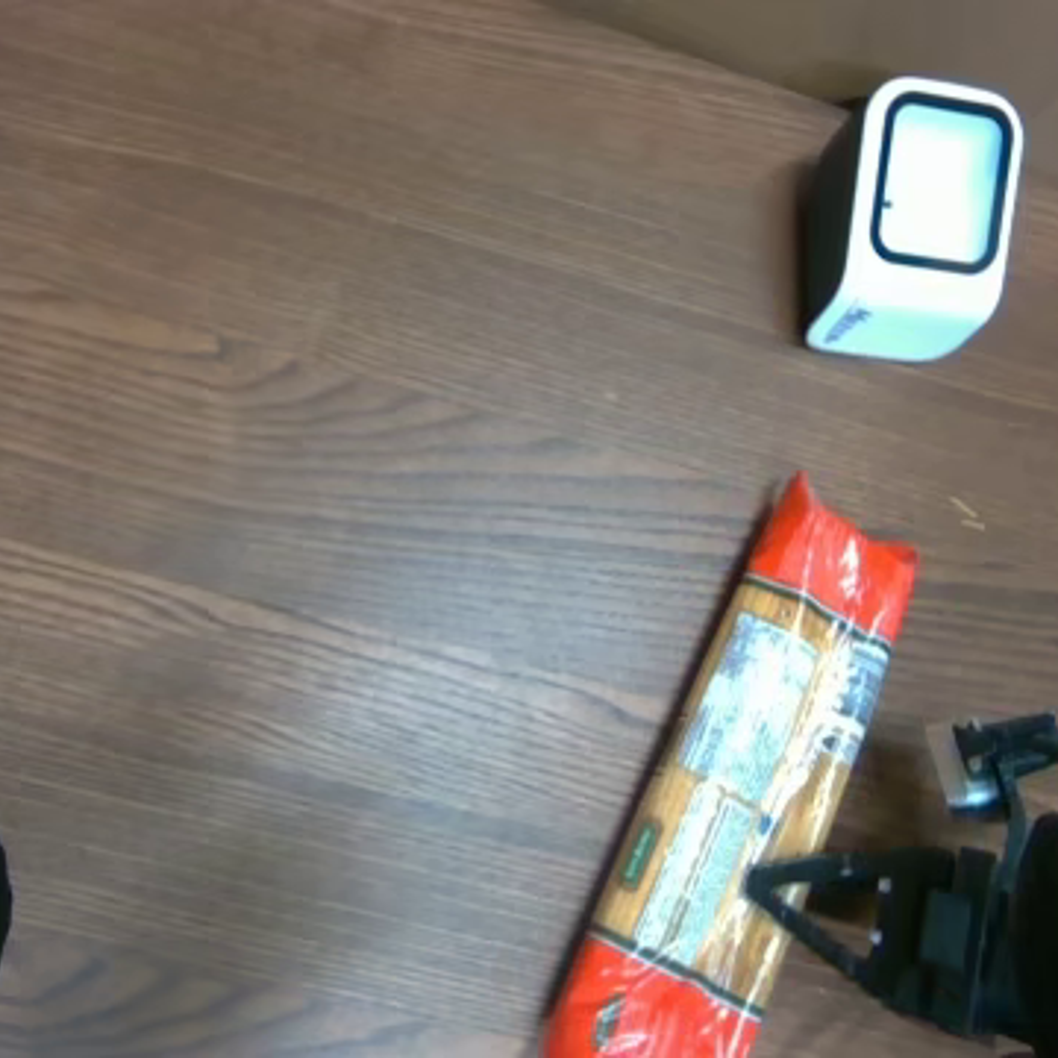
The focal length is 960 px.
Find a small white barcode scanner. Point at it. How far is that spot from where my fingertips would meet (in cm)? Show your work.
Where the fingertips would meet: pixel (486, 869), depth ~ 9.5 cm
Small white barcode scanner: pixel (918, 166), depth ~ 47.5 cm
Forward = object depth - fingertip depth = 47.5 - 9.5 = 38.0 cm
Right of the fingertips ~ 21.2 cm
Down from the fingertips ~ -21.7 cm
Straight-line distance = sqrt(forward**2 + right**2 + down**2) = sqrt(38.0**2 + 21.2**2 + (-21.7)**2) = 48.6 cm
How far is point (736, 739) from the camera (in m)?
0.445
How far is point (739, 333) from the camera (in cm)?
52.5
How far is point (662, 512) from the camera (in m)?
0.492
